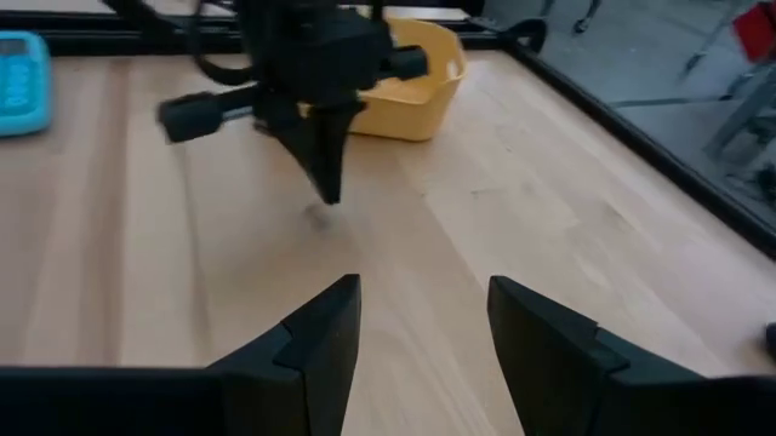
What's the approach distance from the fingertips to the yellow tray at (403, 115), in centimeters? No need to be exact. 29
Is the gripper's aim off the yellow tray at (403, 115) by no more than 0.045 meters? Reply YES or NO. YES
